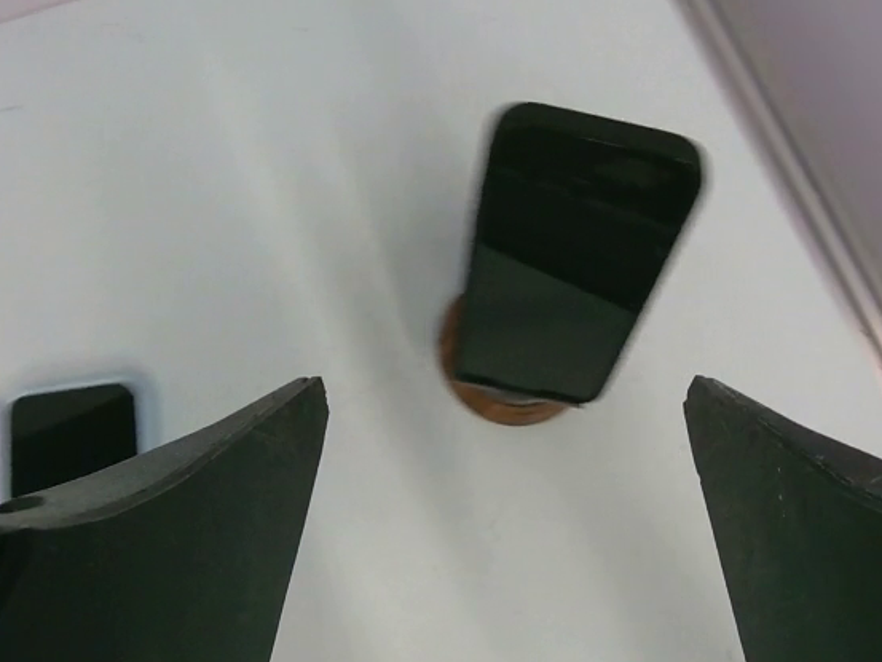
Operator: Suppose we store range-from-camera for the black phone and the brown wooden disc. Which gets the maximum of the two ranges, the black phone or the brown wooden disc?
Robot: The brown wooden disc.
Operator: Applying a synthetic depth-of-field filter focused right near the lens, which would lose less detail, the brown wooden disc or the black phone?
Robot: The black phone.
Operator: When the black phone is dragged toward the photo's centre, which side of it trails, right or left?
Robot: Right.
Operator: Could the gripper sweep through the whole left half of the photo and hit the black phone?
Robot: No.
